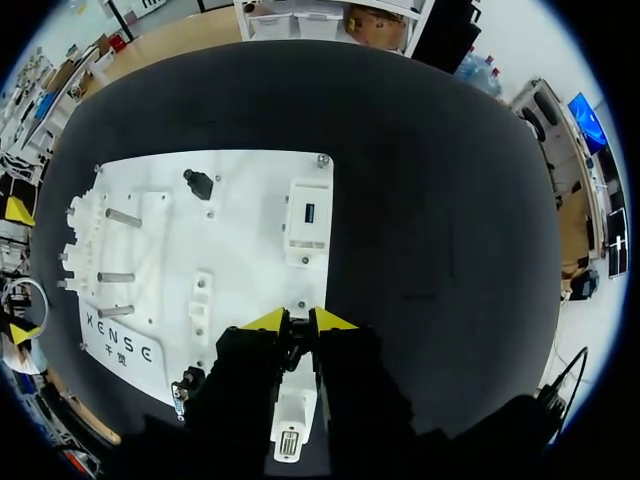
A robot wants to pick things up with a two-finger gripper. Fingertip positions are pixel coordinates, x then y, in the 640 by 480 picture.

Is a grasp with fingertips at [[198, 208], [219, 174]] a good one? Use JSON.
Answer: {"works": true}

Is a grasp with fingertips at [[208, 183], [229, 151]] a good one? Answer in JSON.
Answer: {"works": false, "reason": "finger_hits_object"}

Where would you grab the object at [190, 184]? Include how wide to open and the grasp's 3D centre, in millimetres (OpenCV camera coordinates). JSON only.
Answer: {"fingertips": [[198, 216], [218, 166]], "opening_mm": 41, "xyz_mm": [-75, -32, 142]}

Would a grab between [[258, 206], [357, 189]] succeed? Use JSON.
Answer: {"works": true}

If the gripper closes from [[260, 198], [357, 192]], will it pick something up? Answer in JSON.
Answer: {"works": true}

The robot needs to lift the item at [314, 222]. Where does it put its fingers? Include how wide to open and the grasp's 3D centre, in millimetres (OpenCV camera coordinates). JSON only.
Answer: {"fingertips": [[273, 217], [344, 224]], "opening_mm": 51, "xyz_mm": [0, -10, 149]}

